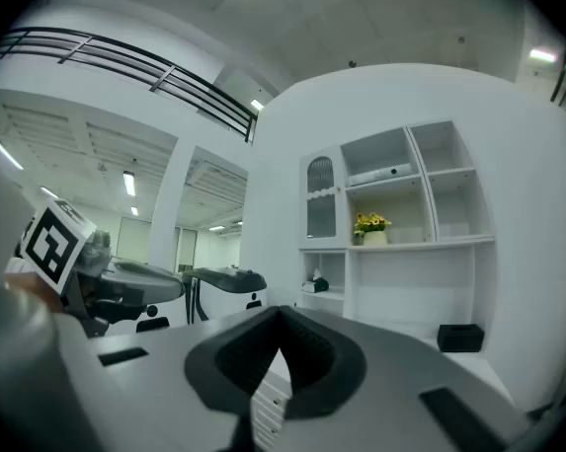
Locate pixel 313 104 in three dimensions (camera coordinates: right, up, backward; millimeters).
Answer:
(363, 1408, -1447)

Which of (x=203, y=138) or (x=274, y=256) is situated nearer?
(x=274, y=256)

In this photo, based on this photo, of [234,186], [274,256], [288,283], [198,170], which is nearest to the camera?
[288,283]

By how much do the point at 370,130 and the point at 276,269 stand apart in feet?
4.568

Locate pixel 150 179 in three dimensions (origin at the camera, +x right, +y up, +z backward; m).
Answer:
(-2.525, 0.933, -2.218)

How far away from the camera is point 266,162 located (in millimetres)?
1761

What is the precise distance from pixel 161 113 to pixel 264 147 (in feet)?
4.370

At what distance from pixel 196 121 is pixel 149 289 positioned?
212.3cm

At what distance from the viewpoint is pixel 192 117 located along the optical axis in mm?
1424

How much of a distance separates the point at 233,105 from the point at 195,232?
18.671 ft

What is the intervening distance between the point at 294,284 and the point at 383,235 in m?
0.741

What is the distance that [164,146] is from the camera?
4.531 feet

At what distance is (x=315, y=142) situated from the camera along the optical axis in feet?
4.251

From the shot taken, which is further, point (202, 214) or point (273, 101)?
point (202, 214)

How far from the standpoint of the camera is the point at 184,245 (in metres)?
5.774

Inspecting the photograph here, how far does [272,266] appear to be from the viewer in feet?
4.368

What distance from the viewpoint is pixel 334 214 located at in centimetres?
79.5

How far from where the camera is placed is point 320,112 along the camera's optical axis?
1.343 meters

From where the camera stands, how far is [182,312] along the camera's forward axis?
67.6cm

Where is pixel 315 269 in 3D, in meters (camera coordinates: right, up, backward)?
(0.206, -0.275, -0.903)

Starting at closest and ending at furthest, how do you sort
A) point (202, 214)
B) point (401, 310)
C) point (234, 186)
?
point (401, 310) → point (234, 186) → point (202, 214)

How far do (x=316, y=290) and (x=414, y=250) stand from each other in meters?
0.610
